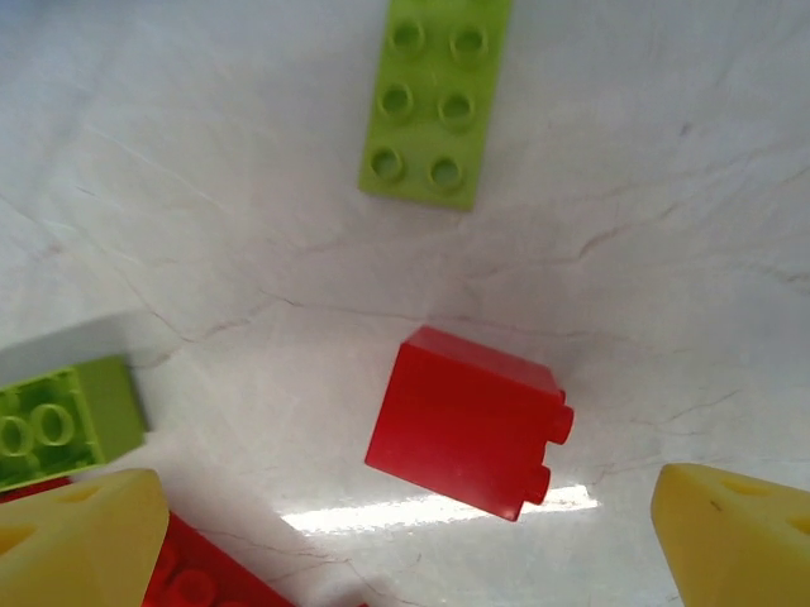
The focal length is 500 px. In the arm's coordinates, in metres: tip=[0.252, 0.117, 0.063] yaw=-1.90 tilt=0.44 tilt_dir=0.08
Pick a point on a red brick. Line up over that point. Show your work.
Red brick: at (468, 424)
Spot straight below the gripper: (425, 450)
Offset right in the picture ≈ 0.009 m
Offset up in the picture ≈ 0.006 m
Picture right, in the arm's axes = (cos(yaw), sin(yaw)) = (cos(-1.90), sin(-1.90)) = (-0.323, -0.946)
Picture up, in the arm's axes = (-sin(yaw), cos(yaw)) = (0.946, -0.323)
Move = offset right * picture right + offset up * picture up = 0.009 * (-0.323, -0.946) + 0.006 * (0.946, -0.323) = (0.003, -0.010) m
Target = tip + move = (0.252, 0.117) + (0.003, -0.010) = (0.255, 0.107) m
Length of the move = sqrt(0.003^2 + (-0.010)^2) = 0.010 m
Lined up before moving (within 0.02 m)? 0.010 < 0.02, so yes
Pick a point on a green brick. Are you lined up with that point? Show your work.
Green brick: at (63, 419)
Spot straight below the gripper: (425, 450)
Offset right in the picture ≈ -0.112 m
Offset up in the picture ≈ -0.001 m
Picture right, in the arm's axes = (cos(yaw), sin(yaw)) = (cos(-1.90), sin(-1.90)) = (-0.323, -0.946)
Picture up, in the arm's axes = (-sin(yaw), cos(yaw)) = (0.946, -0.323)
Move = offset right * picture right + offset up * picture up = -0.112 * (-0.323, -0.946) + (-0.001) * (0.946, -0.323) = (0.035, 0.106) m
Target = tip + move = (0.252, 0.117) + (0.035, 0.106) = (0.287, 0.223) m
Length of the move = sqrt(0.035^2 + 0.106^2) = 0.112 m
Lined up (within 0.02 m)? 0.112 >= 0.02, so no
